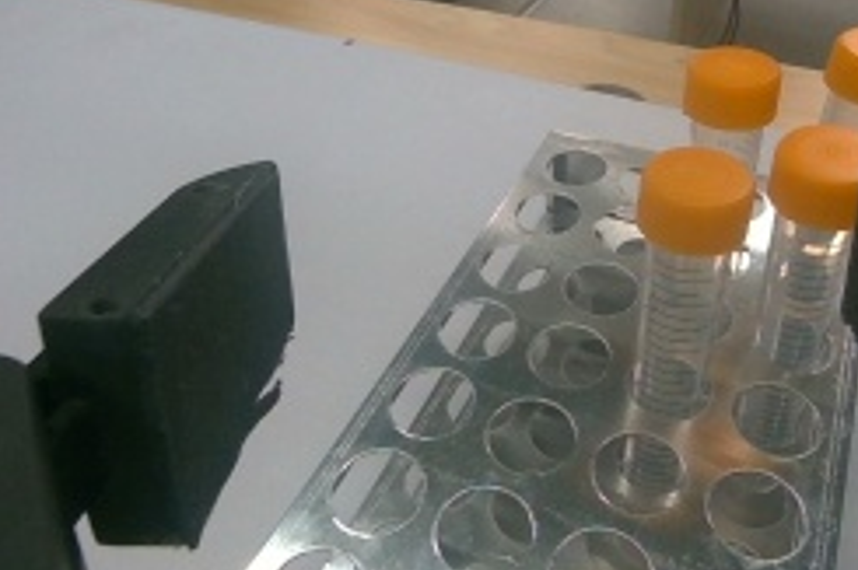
1. What's the range from the camera to the orange cap seen at (698, 187)?
(A) 1.7 inches
(B) 3.0 inches
(C) 5.4 inches
(C)
2. Verify: width of the orange cap seen at (698, 187) > 1.3 inches?
(A) No
(B) Yes
(A)
3. distance from camera to the orange-capped tube seen at (817, 180)?
(A) 5.5 inches
(B) 1.2 inches
(C) 2.5 inches
(D) 0.5 inches
(A)
